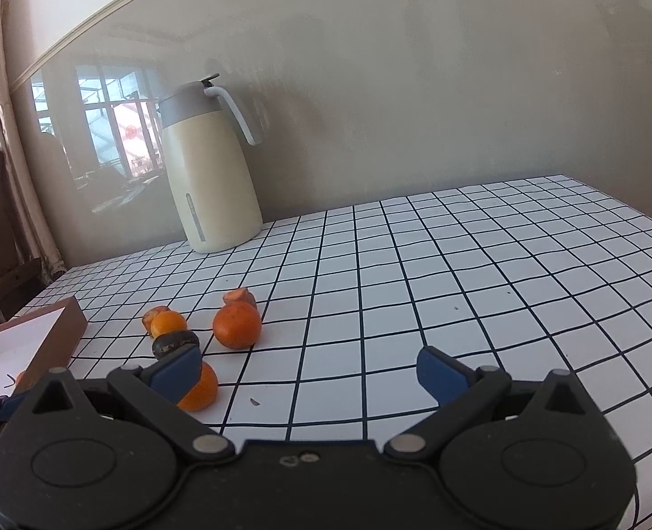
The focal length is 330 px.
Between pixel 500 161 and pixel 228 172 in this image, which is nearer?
pixel 228 172

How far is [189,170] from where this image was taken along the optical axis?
45.8 cm

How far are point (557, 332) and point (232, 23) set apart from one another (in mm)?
646

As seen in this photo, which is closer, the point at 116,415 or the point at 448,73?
the point at 116,415

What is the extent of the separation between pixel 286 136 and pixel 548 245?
17.69 inches

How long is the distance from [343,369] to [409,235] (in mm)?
235

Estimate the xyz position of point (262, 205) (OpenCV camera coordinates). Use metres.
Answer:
(-0.117, -0.111, 0.612)

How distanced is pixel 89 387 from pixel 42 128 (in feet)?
2.893

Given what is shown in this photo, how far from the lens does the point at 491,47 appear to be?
454 mm

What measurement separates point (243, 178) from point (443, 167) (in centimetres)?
34.8

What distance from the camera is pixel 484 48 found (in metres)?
0.456

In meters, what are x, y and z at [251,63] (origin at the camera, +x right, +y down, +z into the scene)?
(-0.127, -0.356, 0.503)

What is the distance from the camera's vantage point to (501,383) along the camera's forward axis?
0.251ft

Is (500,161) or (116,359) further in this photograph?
(500,161)

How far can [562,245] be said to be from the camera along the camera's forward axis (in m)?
0.304

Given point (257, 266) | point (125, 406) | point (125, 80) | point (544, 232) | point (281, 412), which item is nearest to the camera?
point (125, 406)

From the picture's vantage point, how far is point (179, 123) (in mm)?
433

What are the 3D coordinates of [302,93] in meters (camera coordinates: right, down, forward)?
(-0.038, -0.295, 0.524)

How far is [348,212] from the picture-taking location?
1.789 feet

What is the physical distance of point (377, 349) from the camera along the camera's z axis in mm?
242

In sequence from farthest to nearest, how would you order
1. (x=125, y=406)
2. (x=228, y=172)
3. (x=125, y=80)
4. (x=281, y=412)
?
(x=125, y=80)
(x=228, y=172)
(x=281, y=412)
(x=125, y=406)

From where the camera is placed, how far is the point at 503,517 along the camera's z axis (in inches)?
1.37

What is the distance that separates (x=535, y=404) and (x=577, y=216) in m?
0.421
